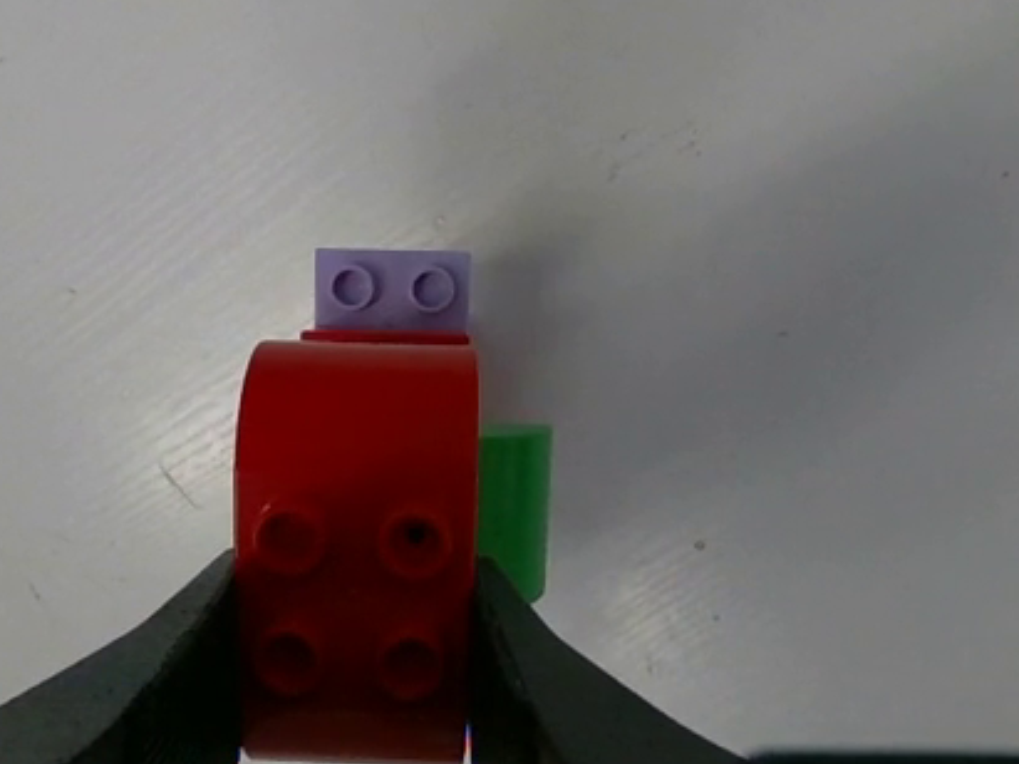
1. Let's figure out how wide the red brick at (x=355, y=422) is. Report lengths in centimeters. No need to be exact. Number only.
3
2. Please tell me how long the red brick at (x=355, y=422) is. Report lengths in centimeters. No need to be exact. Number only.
6
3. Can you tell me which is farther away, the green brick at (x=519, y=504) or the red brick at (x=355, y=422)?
green brick
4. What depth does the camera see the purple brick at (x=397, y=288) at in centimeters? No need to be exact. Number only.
19
